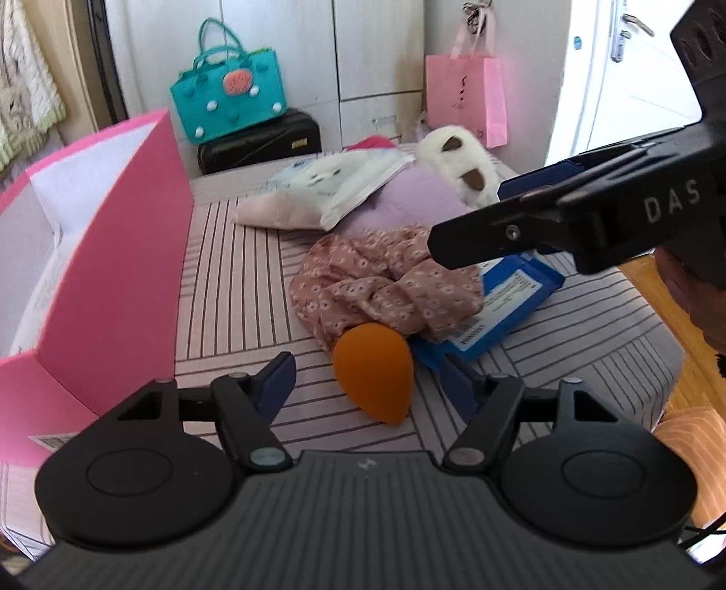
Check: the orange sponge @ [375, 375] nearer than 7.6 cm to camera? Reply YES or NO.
NO
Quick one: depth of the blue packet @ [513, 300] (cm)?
approximately 20.6 cm
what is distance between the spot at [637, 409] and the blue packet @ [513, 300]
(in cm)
approximately 11.8 cm
